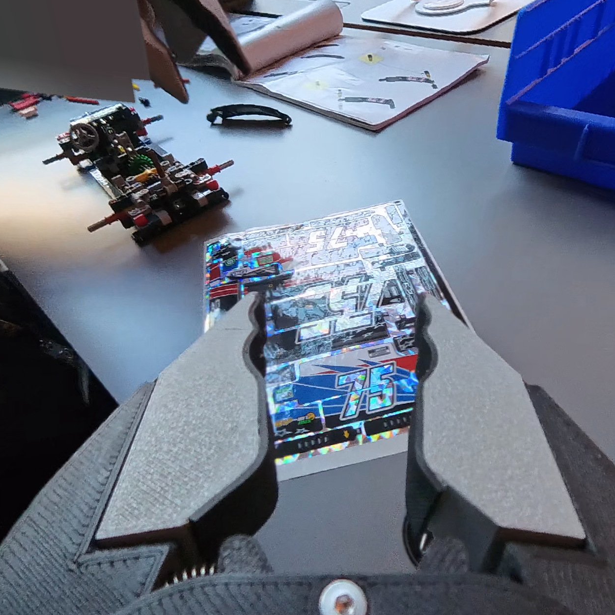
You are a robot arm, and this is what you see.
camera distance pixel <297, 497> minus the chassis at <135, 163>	-0.198 m
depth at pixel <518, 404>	0.081 m
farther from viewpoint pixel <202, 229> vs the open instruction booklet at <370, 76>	the open instruction booklet at <370, 76>
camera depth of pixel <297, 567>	0.158 m
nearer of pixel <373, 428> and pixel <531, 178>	pixel <373, 428>
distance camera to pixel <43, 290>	0.323 m
